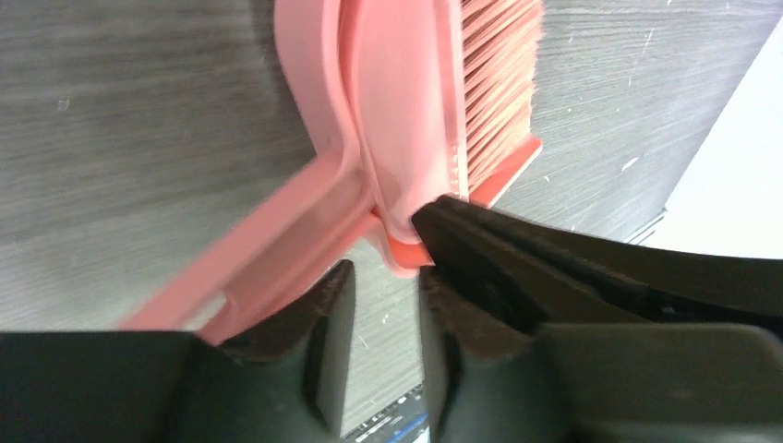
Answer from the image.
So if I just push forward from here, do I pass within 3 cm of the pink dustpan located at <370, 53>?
Nope

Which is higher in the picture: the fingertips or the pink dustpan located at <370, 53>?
The pink dustpan located at <370, 53>

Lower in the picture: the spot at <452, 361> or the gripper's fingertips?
The spot at <452, 361>

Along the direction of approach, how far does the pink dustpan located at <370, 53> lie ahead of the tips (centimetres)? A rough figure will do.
2

